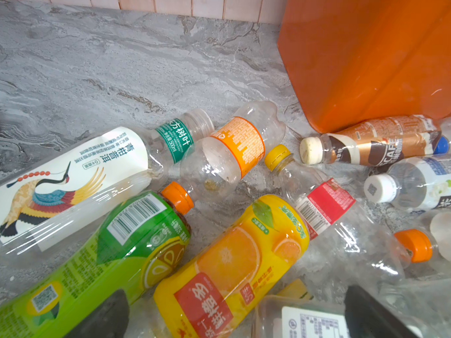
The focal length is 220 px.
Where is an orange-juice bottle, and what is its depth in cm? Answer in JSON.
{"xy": [182, 324], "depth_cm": 14.0}
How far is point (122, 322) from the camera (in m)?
0.09
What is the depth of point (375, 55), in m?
0.22
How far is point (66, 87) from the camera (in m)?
0.30
